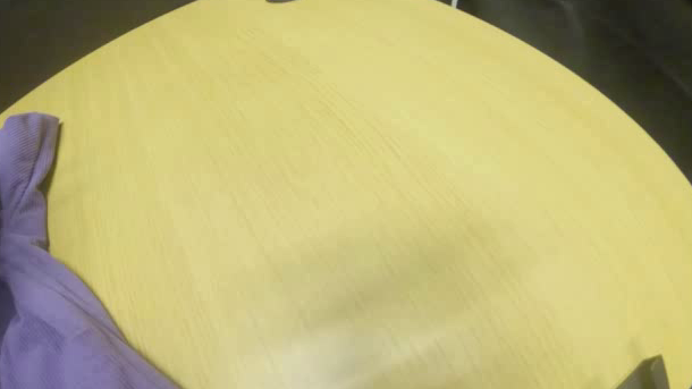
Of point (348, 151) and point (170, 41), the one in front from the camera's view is point (348, 151).
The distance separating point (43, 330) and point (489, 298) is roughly 0.256 m.
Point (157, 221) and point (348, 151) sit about 0.135 m from each other.
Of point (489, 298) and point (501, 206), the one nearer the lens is point (489, 298).
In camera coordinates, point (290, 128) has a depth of 0.255 m.
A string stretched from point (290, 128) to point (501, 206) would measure 0.153 m.
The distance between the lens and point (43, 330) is 0.146 m.
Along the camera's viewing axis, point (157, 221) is 0.209 m out.
